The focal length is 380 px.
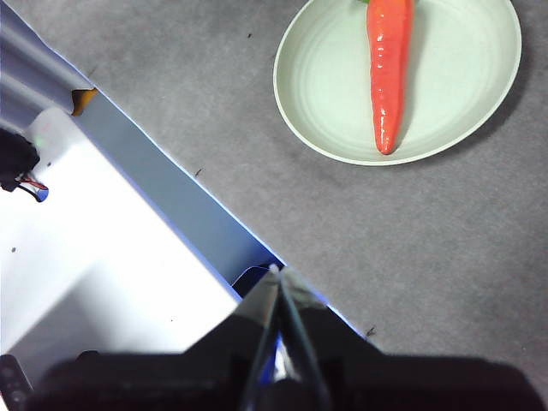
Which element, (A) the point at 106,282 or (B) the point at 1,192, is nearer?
(A) the point at 106,282

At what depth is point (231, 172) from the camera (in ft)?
1.214

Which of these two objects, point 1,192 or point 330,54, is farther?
point 1,192

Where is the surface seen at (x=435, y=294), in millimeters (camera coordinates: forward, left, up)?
(284, -113, -66)

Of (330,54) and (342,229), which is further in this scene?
(330,54)

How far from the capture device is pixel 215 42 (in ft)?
1.383

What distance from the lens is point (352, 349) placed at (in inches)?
3.19

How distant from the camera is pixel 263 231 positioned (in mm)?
343

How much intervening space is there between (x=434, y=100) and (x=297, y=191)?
0.448 feet

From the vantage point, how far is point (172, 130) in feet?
1.335

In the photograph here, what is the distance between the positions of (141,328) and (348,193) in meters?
0.227

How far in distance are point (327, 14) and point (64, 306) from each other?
396 millimetres

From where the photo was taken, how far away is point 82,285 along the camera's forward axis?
396 mm

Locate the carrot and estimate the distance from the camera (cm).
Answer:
(390, 68), 31.2 cm

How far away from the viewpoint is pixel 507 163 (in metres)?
0.292

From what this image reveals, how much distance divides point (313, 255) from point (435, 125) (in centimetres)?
14.5

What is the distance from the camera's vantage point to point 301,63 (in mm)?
377

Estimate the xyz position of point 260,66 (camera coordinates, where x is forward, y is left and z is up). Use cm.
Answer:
(39.4, 2.0, 14.1)
